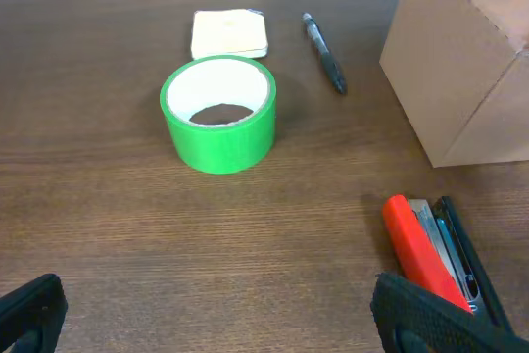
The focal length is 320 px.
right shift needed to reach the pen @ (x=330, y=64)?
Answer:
yes
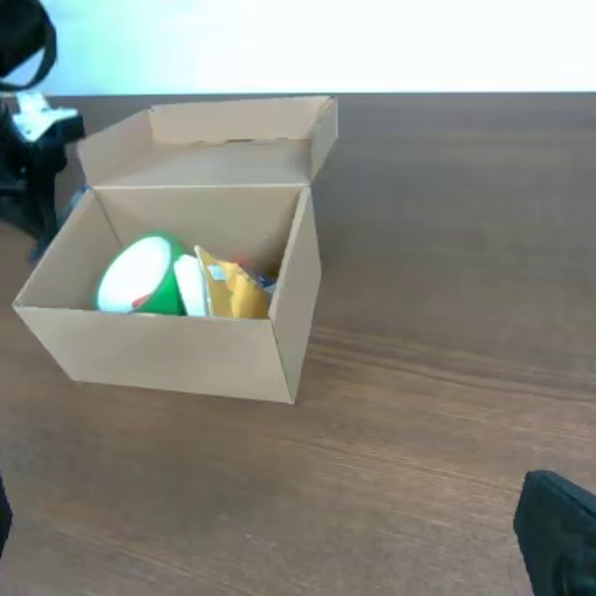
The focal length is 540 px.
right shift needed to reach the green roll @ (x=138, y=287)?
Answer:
no
